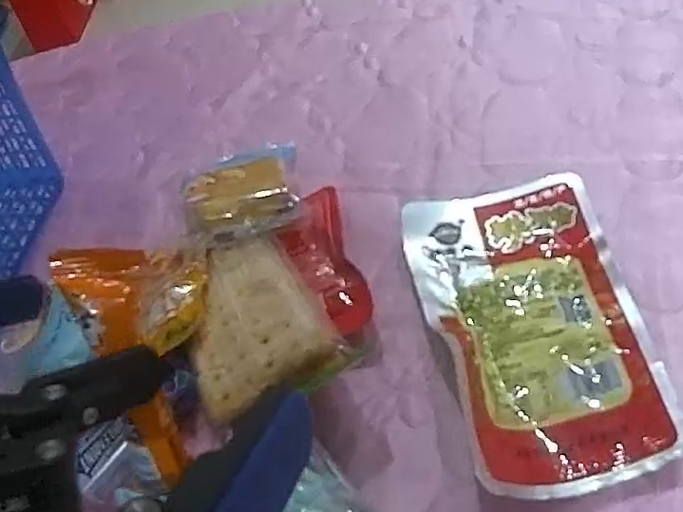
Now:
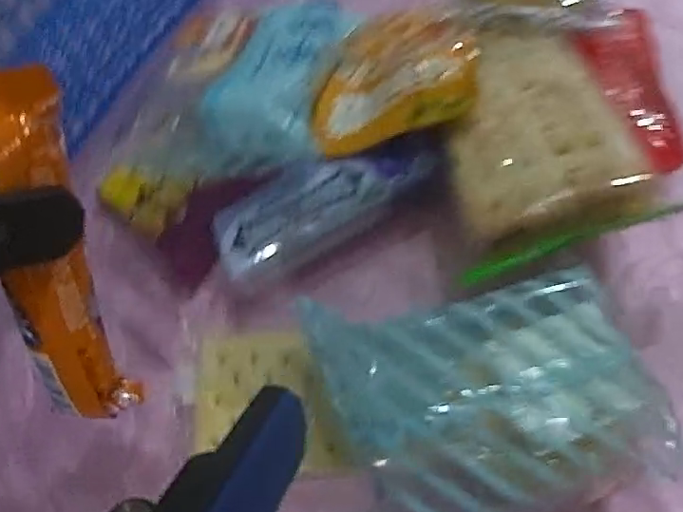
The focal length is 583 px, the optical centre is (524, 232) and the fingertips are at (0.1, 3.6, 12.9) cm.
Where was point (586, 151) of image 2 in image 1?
[281, 334]
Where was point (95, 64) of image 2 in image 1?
out of view
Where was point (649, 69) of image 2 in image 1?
[335, 242]
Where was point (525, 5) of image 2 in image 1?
[226, 224]
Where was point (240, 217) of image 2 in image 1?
[76, 448]
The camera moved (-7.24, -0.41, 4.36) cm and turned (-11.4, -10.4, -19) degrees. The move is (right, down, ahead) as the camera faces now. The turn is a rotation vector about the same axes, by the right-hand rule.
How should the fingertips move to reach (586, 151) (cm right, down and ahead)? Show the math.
Match in image 1: (281, 334)
Lens distortion: too large to triangulate
Depth by eye ≈ 17.5 cm
Right of the camera = (x - centre x) · depth / focal length = (586 - 524) · 17.5 / 583 = 1.9 cm
Down from the camera = (y - centre y) · depth / focal length = (151 - 232) · 17.5 / 583 = -2.4 cm
Offset = (right, down, depth) - fingertips = (1.9, -2.4, 17.5) - (0.1, 3.6, 12.9) = (1.8, -6.0, 4.6) cm
Between the fingers? no
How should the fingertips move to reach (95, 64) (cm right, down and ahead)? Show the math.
Match in image 1: out of view, so can't triangulate
Depth by eye ≈ 20.6 cm
Right of the camera ≈ -19.7 cm
Down from the camera ≈ -7.7 cm
Offset = (right, down, depth) - fingertips = (-19.7, -7.7, 20.6) - (0.1, 3.6, 12.9) = (-19.8, -11.3, 7.7) cm
Between the fingers? no
